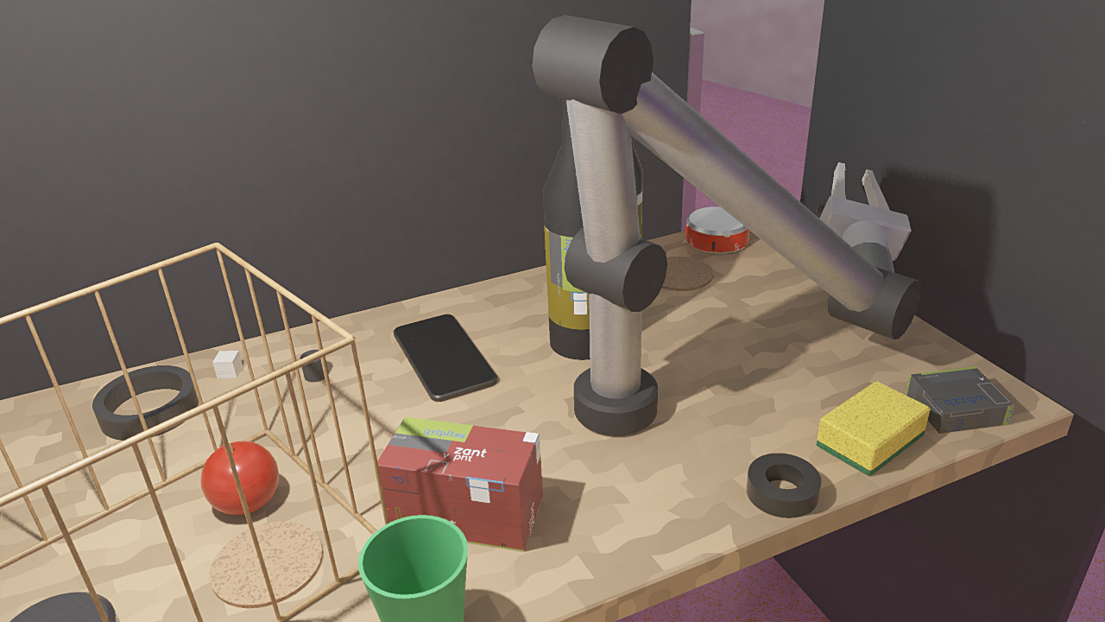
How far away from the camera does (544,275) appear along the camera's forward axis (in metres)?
1.115

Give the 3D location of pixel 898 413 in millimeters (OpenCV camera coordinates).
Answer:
(319, 95, 793)

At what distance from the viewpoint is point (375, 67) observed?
1129mm

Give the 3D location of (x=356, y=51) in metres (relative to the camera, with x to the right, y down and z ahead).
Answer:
(-0.254, -0.335, 1.109)

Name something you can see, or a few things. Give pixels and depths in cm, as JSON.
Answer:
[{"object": "phone", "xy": [445, 358], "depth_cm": 94.4}, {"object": "box", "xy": [960, 399], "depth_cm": 82.1}]

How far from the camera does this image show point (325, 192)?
1.179 m

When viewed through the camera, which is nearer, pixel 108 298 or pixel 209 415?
pixel 209 415

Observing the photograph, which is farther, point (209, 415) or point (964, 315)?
point (964, 315)

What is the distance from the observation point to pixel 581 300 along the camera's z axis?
0.906 meters

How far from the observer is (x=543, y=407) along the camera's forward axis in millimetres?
876

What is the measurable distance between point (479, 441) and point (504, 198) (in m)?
0.647

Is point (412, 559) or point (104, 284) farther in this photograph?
point (104, 284)

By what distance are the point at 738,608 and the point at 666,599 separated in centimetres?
91.7

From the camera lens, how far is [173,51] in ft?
3.350

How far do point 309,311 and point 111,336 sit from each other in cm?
19.6

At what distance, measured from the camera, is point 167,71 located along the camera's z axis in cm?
102.8

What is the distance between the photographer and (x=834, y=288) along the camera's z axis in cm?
83.3

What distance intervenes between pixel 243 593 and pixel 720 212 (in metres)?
0.773
